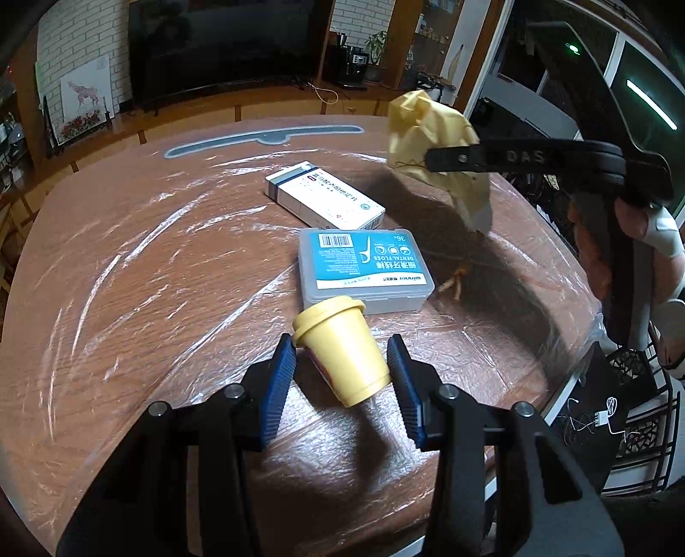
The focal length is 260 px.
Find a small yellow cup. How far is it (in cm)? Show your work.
Position in the image: (342, 347)
Endpoints: (319, 302), (365, 399)
Apparent span = √((365 - 319)² + (399 - 302)²) = 107 px
True span ≈ 4.2 cm
Depth = focal length · true span / apparent span = 260 · 4.2 / 107 = 10.2 cm
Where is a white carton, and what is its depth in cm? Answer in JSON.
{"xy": [325, 197], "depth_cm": 19.6}
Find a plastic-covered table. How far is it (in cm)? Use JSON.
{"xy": [141, 266], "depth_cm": 14.9}
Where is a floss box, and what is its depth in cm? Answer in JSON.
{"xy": [364, 266], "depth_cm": 15.1}
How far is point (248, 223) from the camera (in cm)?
18.9
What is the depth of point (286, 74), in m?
1.271
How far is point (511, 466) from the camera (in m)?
0.045
